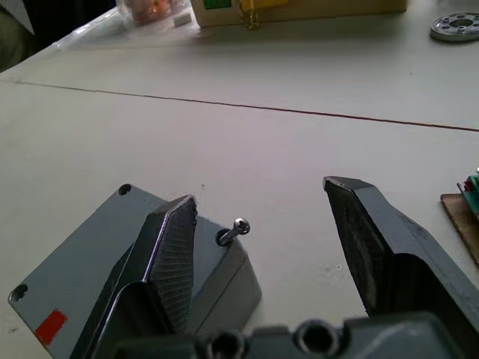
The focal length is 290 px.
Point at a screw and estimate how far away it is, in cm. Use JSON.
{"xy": [242, 227], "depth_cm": 11.1}
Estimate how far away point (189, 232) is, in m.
0.11
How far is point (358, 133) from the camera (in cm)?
21.0
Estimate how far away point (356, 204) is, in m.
0.07
